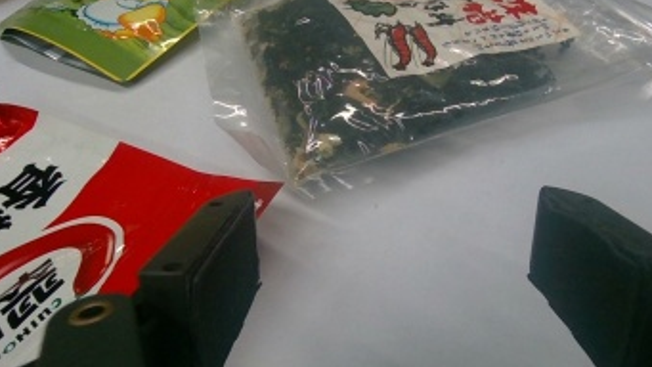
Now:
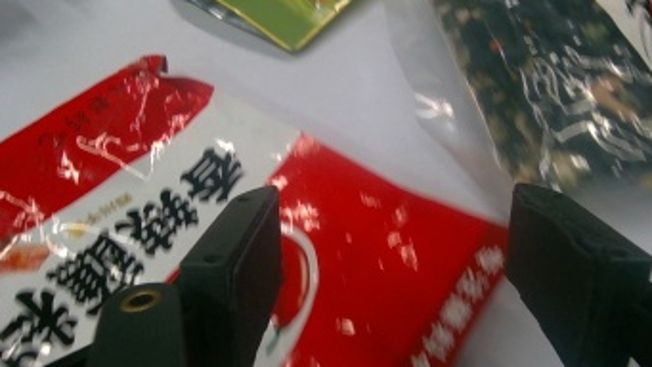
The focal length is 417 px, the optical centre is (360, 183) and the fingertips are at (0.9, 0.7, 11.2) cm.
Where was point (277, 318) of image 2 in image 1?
[78, 289]
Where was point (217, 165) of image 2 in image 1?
[37, 177]
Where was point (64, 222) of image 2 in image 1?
out of view
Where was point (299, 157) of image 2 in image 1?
[116, 162]
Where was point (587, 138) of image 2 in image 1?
[341, 121]
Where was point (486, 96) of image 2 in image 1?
[277, 102]
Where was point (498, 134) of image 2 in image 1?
[283, 128]
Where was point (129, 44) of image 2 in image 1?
out of view
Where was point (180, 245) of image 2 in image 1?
out of view
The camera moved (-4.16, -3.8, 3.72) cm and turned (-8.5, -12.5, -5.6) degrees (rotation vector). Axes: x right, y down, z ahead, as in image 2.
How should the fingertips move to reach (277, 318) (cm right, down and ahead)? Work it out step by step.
Match in image 1: (78, 289)
Lens distortion: small
Corrected for the turn = (78, 289) rotated by (8.5, 12.5, 5.6) degrees = (194, 197)
Parallax in y = 197 - 318 = -121 px
Pixels from centre = 197 - 183 = 14 px
Depth = (focal length * move down - pixels from centre * move ahead) / parallax = (417 * (-3.8) - 14 * 3.72) / (-121) = (-1584.6 - 52.08) / (-121) = -1636.68 / (-121) = 13.5 cm
Right of the camera = (x - centre x) * depth / focal length = (277 - 360) * 13.5 / 417 = -2.7 cm
Down from the camera = (y - centre y) * depth / focal length = (318 - 183) * 13.5 / 417 = 4.4 cm
From the fingertips = (right, down, depth) - fingertips = (-2.7, 4.4, 13.5) - (0.9, 0.7, 11.2) = (-3.6, 3.7, 2.3) cm
Between the fingers? no
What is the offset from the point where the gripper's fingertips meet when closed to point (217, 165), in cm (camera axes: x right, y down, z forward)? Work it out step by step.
Match in image 1: (37, 177)
Lens distortion: small
Corrected for the turn = (37, 177) rotated by (8.5, 12.5, 5.6) degrees = (164, 95)
Parallax in y = 95 - 165 = -70 px
Pixels from centre = 95 - 183 = -88 px
Depth = (focal length * move down - pixels from centre * move ahead) / parallax = (417 * (-3.8) - (-88) * 3.72) / (-70) = (-1584.6 - (-327.36)) / (-70) = -1257.24 / (-70) = 18.0 cm
Right of the camera = (x - centre x) * depth / focal length = (217 - 360) * 18.0 / 417 = -6.2 cm
Down from the camera = (y - centre y) * depth / focal length = (165 - 183) * 18.0 / 417 = -0.8 cm
From the fingertips = (right, down, depth) - fingertips = (-6.2, -0.8, 18.0) - (0.9, 0.7, 11.2) = (-7.1, -1.5, 6.8) cm
Between the fingers? no
